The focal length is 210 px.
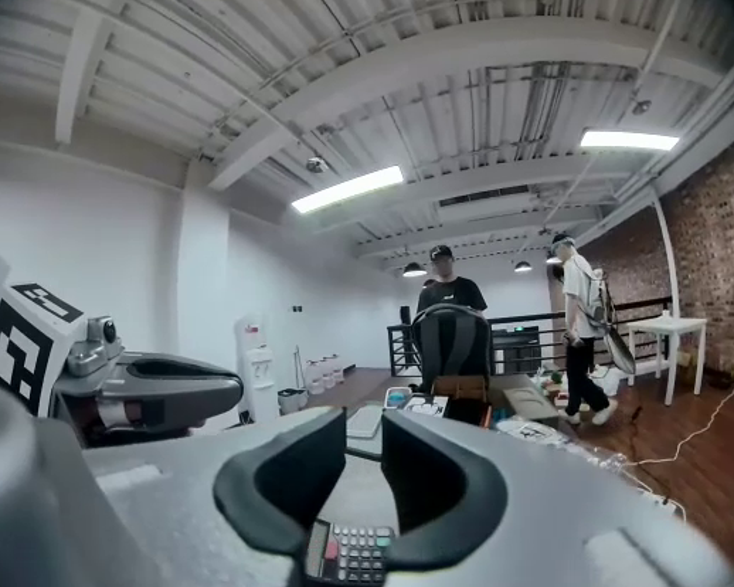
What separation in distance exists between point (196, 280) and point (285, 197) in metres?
1.713

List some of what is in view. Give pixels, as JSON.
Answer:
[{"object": "calculator", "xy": [350, 552]}]

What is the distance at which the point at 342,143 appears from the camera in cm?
201.2

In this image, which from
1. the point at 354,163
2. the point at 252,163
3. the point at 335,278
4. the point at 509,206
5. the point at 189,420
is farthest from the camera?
the point at 335,278

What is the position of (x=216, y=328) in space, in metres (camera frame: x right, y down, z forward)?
(-1.503, 0.331, 1.843)

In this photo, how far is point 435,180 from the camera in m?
2.668

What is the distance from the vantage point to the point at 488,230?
3817 mm

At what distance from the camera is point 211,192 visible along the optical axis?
1.865 metres

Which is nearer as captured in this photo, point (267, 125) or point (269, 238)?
point (267, 125)

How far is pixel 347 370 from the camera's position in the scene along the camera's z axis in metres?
4.260

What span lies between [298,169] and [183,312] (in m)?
1.987

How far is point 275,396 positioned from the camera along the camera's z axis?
2.295 meters

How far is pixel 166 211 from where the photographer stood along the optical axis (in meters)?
1.595

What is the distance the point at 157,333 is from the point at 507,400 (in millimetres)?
2564

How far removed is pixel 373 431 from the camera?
61.0 cm

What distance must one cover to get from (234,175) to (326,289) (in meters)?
2.470

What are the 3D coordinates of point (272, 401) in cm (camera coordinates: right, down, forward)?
(-112.5, 129.1, 224.4)

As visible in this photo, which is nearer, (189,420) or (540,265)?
(189,420)
